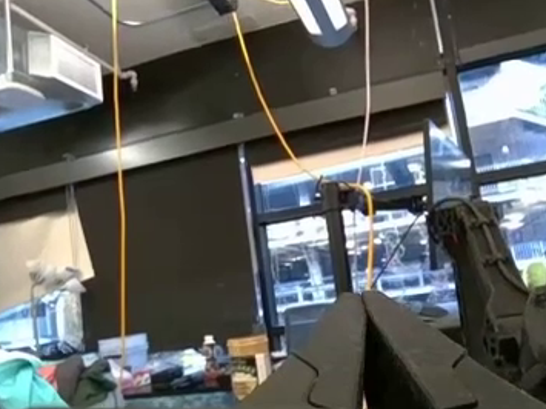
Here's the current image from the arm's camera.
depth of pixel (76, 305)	355.1cm
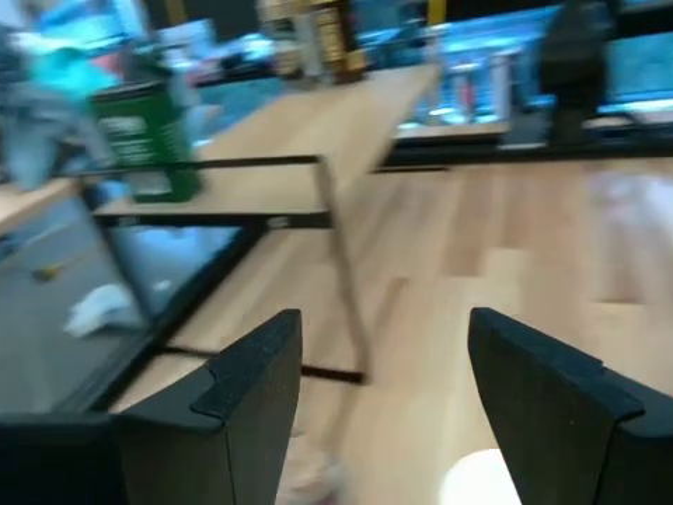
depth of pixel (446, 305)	40.6cm
